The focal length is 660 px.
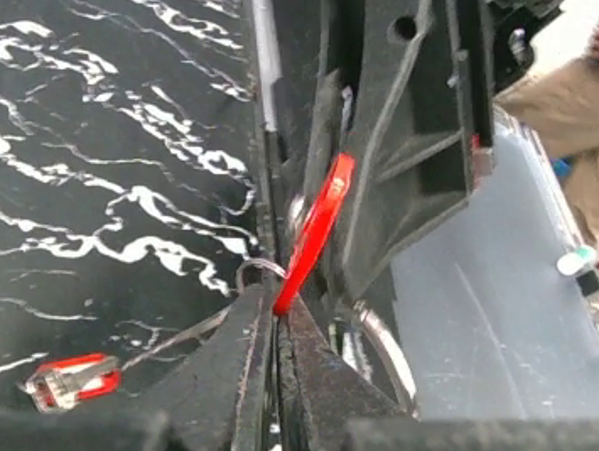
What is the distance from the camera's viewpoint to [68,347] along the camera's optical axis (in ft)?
1.168

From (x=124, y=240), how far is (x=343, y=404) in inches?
14.09

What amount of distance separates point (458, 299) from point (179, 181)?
31.5 cm

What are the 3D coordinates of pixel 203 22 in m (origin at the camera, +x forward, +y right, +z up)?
(0.618, -0.091, 0.190)

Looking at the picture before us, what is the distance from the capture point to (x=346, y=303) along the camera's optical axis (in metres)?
0.173

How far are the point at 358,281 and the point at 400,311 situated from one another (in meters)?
0.411

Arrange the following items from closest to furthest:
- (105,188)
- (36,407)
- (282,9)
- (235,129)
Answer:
(282,9) < (36,407) < (105,188) < (235,129)

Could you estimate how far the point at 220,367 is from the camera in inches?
3.78

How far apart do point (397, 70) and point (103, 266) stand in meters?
0.264

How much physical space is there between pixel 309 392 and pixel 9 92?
0.400 metres

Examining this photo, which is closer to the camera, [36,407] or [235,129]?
[36,407]

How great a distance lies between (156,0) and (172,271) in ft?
0.919

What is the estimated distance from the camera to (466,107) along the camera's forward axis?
8.88 inches

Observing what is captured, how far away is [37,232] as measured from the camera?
382mm

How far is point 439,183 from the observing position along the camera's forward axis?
22.7 cm

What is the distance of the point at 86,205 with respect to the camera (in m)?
0.415

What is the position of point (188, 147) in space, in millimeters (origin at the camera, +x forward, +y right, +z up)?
(510, -86, 60)

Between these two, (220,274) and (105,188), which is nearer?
(105,188)

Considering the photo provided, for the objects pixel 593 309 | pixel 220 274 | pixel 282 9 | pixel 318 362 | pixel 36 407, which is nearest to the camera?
pixel 318 362

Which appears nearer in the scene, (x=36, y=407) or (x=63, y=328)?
(x=36, y=407)

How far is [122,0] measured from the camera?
1.815 feet

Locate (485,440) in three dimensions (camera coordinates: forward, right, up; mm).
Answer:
(33, 9, -11)

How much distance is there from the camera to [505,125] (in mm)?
1016
